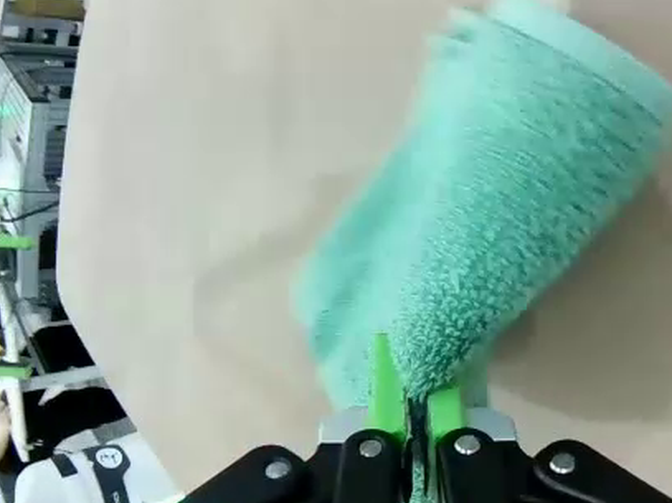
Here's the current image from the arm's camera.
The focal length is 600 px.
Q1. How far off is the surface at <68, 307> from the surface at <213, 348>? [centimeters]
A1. 39.6 cm

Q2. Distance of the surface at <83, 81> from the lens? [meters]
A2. 0.667 m

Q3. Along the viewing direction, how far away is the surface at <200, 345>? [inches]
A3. 19.0 in

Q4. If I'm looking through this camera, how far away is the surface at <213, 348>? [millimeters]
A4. 467 mm

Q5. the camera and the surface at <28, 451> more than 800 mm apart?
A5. yes

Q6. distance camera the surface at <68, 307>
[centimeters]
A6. 75.9 cm

